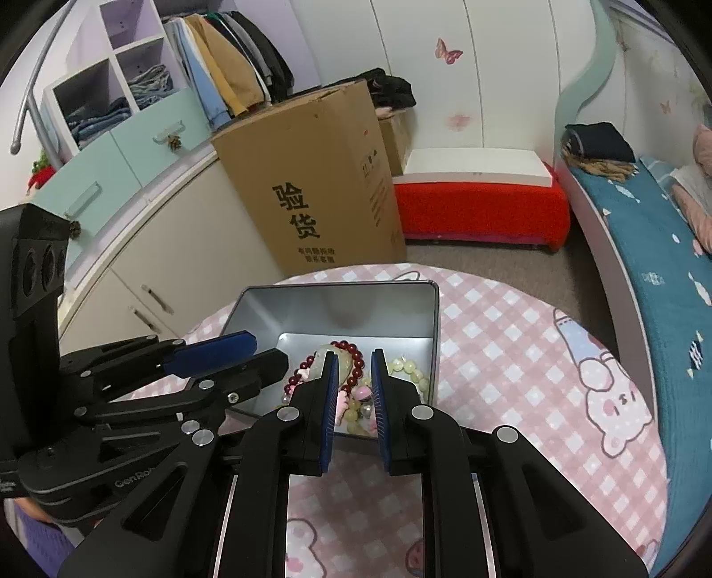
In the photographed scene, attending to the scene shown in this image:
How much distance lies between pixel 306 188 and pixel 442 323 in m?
0.687

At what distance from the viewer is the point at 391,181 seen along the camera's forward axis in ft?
3.227

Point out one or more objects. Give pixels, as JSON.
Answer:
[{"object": "rectangular silver tin", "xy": [434, 320]}]

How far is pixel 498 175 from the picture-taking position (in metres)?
0.917

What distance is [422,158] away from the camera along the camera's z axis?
113.3 centimetres

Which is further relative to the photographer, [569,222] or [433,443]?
[569,222]

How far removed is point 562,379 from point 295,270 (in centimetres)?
105.3

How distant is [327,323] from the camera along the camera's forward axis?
0.220 m

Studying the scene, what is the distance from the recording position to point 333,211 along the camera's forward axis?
32.37 inches

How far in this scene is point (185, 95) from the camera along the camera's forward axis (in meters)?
0.652

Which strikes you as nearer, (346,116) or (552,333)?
(552,333)

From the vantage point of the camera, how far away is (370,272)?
0.902 ft

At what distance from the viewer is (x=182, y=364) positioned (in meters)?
0.130

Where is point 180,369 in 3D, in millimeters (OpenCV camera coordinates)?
(-95, 41, 129)

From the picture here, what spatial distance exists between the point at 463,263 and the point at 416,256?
0.761ft

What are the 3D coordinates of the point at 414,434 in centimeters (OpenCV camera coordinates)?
(1.9, 4.1, 7.3)

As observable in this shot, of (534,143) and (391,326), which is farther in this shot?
(534,143)

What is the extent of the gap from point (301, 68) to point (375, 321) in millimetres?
1372
